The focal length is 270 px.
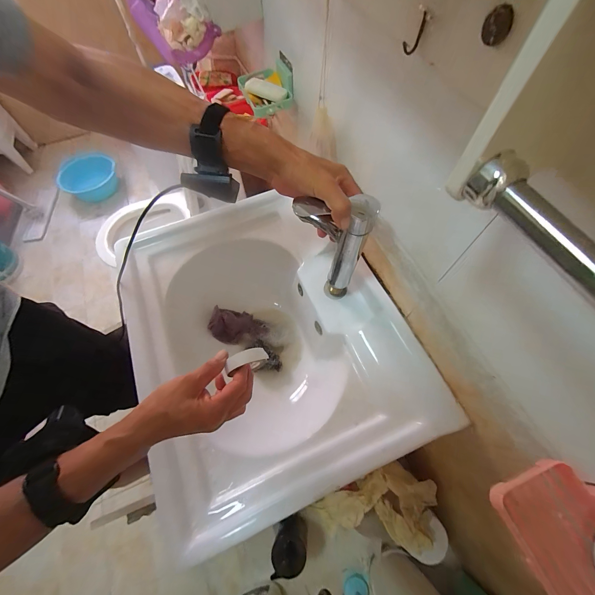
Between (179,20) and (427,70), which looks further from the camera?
(179,20)

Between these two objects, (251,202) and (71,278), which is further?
(71,278)

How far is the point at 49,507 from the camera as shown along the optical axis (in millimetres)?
262

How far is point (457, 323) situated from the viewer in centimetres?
35.8

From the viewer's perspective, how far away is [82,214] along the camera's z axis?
1844 millimetres

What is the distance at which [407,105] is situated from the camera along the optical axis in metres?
0.330

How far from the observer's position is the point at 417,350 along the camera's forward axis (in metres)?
0.464

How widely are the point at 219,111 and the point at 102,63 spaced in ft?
0.393

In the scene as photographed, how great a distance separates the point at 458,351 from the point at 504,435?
0.388 feet

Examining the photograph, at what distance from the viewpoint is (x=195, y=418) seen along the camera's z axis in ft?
1.061

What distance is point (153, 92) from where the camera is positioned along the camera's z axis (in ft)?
1.001

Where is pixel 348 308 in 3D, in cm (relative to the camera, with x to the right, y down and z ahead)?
(10.2, 2.3, 54.8)

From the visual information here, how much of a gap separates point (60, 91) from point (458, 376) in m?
0.593

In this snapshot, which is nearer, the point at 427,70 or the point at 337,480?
the point at 427,70

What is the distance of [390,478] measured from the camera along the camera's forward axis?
561 mm

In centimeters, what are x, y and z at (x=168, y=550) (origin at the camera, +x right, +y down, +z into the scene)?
(-44.2, 86.6, 93.3)

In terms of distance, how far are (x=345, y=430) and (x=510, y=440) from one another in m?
0.225

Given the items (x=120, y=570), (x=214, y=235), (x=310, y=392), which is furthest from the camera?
(x=120, y=570)

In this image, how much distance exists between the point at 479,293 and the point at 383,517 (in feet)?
1.881

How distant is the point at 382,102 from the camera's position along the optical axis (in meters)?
0.372

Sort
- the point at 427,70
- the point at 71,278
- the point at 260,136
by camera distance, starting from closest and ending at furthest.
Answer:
1. the point at 427,70
2. the point at 260,136
3. the point at 71,278

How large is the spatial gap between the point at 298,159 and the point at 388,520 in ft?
2.417

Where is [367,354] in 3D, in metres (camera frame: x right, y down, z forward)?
(0.129, 0.105, 0.504)
